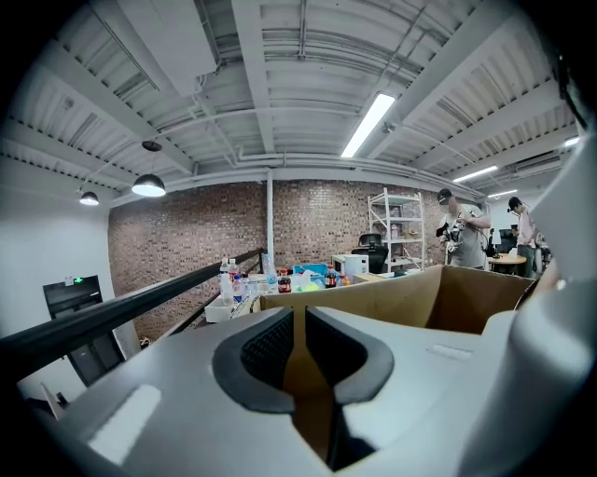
Question: Camera-to-surface at [321, 254] range?
Answer: 9.3 feet

Question: Determine whether the surface at [362, 264] is positioned at a distance of less than 3 feet from the camera.
Answer: nope

Question: Report the depth value at the surface at [393, 176].
Answer: 9.5 feet

Question: Tell me whether the shelves seen at [405, 219] is closer to the camera than the surface at [383, 230].
Answer: yep

Question: Okay, how far behind the surface at [285, 289] does the surface at [381, 154] sit?
Answer: 6.6 feet

